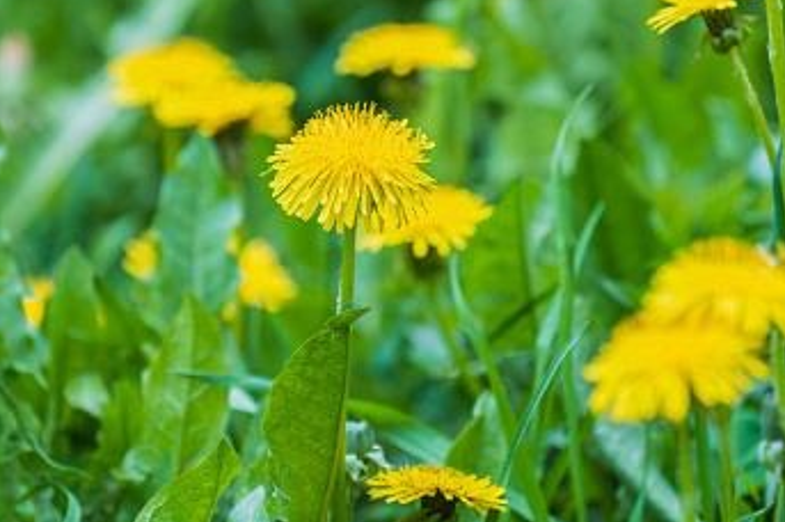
- How far would I have to move to get from pixel [767, 275] to the clump of yellow petals located at [671, 367] in a straight line? In mm, please. Number only.
= 36
- Quick one: depth of the clump of yellow petals located at [671, 367]? In mm, please. Number only.
= 443
- what is distance between pixel [264, 358] and the green stem located at [774, 19]
In mm, please. Number only.
= 265
- Am I right that pixel [264, 358] is closer to the camera than the green stem located at [774, 19], or not? (yes/no)
= No
- By what amount is pixel [715, 24] deeper than pixel [767, 275]? In mm, please. Number only.
= 72
